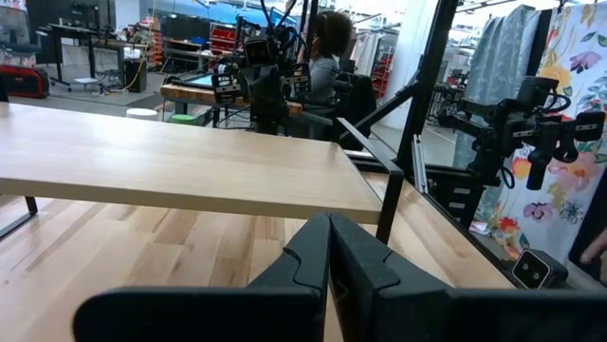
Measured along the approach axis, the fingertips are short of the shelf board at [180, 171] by 13 cm.
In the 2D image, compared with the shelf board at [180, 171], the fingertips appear lower.
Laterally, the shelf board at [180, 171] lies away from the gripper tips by 11 cm left.
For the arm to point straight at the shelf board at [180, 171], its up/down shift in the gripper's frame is 3 cm down.
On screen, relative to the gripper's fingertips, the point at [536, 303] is lower.
